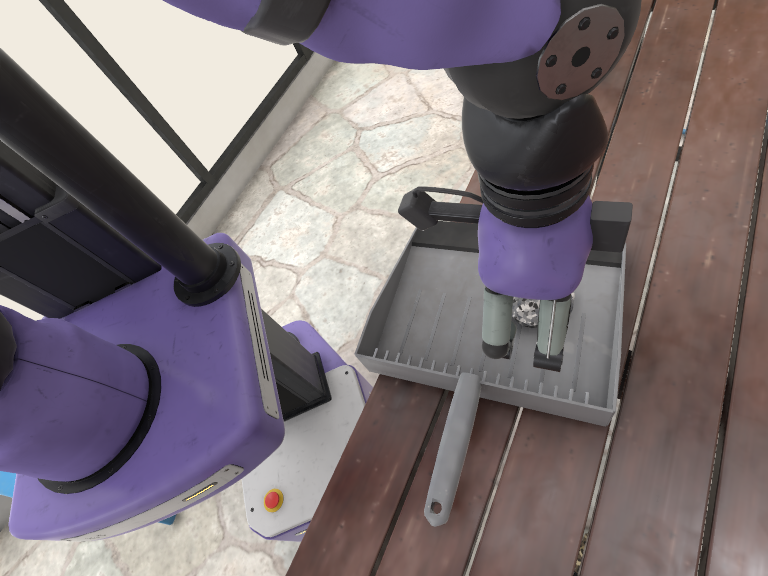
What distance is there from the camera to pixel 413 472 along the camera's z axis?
0.439 meters

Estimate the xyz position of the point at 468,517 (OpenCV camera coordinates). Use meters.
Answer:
(0.076, 0.207, 0.399)

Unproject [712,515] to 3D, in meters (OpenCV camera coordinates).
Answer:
(0.263, 0.182, 0.354)

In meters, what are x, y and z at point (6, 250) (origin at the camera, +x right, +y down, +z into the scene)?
(-0.421, -0.042, 0.494)

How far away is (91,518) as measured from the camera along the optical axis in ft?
1.411

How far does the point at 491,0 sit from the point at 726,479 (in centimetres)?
41.5

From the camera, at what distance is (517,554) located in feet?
1.231

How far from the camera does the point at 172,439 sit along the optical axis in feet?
1.467

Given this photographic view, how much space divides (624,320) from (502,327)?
216 mm

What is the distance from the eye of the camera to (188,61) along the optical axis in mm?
1640

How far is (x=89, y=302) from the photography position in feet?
1.925

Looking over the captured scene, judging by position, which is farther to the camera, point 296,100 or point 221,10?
point 296,100

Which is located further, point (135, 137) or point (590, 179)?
point (135, 137)

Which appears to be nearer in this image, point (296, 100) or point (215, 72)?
point (215, 72)

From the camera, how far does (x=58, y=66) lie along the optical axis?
1.296 m

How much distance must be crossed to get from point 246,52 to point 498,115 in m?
1.986

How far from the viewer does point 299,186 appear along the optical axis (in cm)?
185.7

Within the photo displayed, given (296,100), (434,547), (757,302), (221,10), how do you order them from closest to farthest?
1. (221,10)
2. (434,547)
3. (757,302)
4. (296,100)

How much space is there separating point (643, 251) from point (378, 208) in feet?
4.107

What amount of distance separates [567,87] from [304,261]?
1.519 m

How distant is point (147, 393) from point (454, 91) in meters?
1.785

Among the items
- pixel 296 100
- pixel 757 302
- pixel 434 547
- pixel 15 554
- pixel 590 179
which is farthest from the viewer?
pixel 296 100

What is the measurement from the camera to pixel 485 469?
415mm
